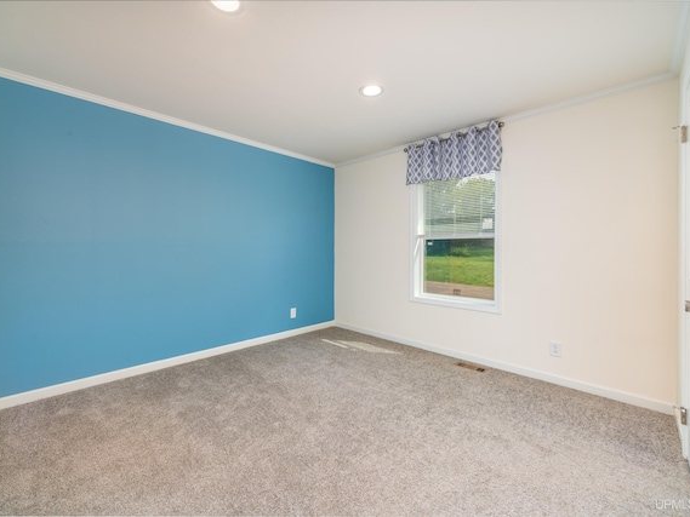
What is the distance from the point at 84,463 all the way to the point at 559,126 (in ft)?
13.3

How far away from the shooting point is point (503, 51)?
1.98 m

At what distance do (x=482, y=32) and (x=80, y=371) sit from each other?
377 cm

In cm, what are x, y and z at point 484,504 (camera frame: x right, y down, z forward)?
(64, 113, 145)

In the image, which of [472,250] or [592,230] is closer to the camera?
[592,230]

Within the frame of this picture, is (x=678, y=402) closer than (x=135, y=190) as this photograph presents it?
Yes

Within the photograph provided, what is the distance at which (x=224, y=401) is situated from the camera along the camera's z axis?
93.5 inches

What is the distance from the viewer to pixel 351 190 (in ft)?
14.5

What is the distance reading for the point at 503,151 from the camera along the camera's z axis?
3004 millimetres

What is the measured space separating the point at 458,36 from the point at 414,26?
29 centimetres

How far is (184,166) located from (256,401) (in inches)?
92.4

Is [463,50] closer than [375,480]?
No

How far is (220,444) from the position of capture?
72.6 inches

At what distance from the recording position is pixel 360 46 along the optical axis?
75.3 inches

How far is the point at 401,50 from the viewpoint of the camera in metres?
1.96

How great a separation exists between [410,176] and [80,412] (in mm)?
3677

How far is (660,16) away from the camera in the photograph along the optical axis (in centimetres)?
171

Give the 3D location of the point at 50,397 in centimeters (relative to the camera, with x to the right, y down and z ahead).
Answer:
(-227, 107, 235)

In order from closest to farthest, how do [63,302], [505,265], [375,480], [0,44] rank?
1. [375,480]
2. [0,44]
3. [63,302]
4. [505,265]

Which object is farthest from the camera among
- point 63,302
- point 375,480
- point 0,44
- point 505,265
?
point 505,265

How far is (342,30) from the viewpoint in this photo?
5.84ft

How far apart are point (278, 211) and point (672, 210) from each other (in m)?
3.58

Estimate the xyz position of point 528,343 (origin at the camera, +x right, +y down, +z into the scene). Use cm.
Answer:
(168, 78, 290)
